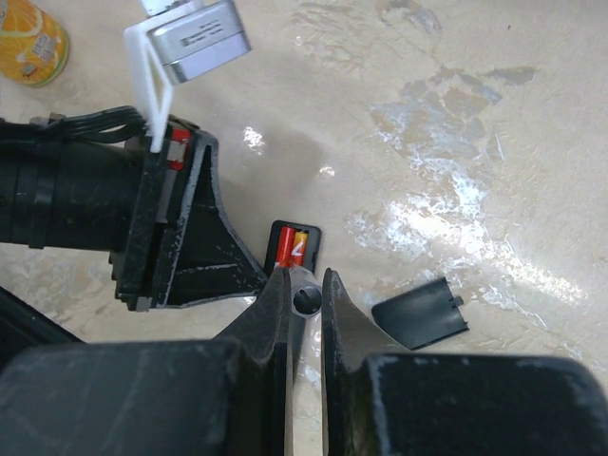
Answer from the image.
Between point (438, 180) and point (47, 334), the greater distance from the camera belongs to point (47, 334).
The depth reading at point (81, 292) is 30.7 centimeters.
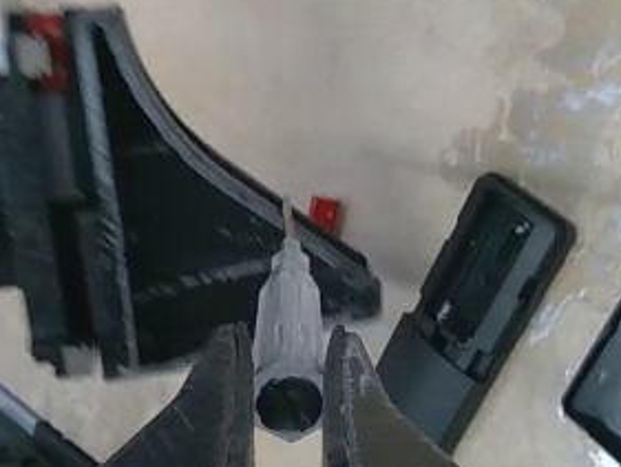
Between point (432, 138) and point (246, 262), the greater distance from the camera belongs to point (432, 138).
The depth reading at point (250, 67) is 38.7 centimeters.
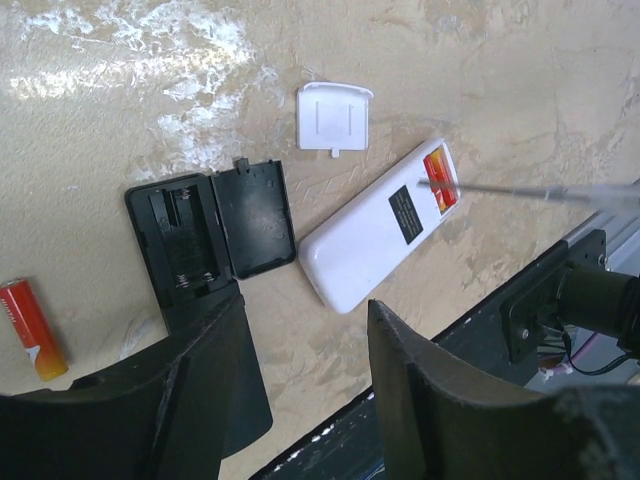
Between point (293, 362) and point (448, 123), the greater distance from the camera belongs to point (448, 123).
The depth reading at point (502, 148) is 32.8 centimeters.
